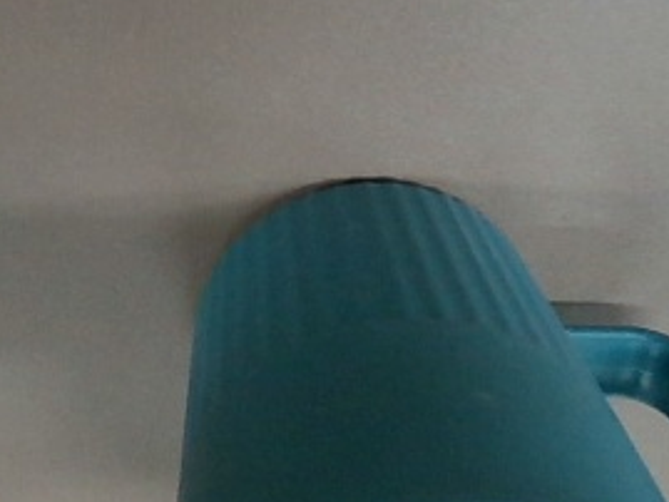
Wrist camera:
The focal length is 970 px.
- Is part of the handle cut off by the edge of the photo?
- Yes, at the right edge.
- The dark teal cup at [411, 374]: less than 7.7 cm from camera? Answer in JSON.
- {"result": false}
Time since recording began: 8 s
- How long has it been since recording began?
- 8 s
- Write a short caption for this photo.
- Close-up of a teal mug on a plain surface
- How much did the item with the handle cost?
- Can't tell from the photo.
